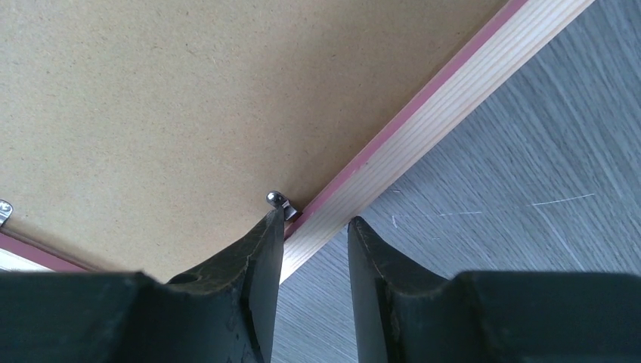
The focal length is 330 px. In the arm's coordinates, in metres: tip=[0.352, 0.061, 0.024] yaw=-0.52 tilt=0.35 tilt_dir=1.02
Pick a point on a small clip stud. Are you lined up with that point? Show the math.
Small clip stud: pixel (277, 200)
Going straight down, the gripper lands at: (315, 219)
Gap right in the picture ≈ -0.018 m
Gap up in the picture ≈ 0.006 m
Picture right, in the arm's axes = (cos(yaw), sin(yaw)) = (cos(-0.52), sin(-0.52)) = (0.868, -0.497)
Picture up, in the arm's axes = (-sin(yaw), cos(yaw)) = (0.497, 0.868)
Move = gap right * picture right + gap up * picture up = -0.018 * (0.868, -0.497) + 0.006 * (0.497, 0.868) = (-0.013, 0.014) m
New position = tip + move = (0.352, 0.061) + (-0.013, 0.014) = (0.339, 0.075) m
Length of the move = sqrt((-0.013)^2 + 0.014^2) = 0.019 m
Lined up (within 0.02 m)? 0.019 < 0.02, so yes
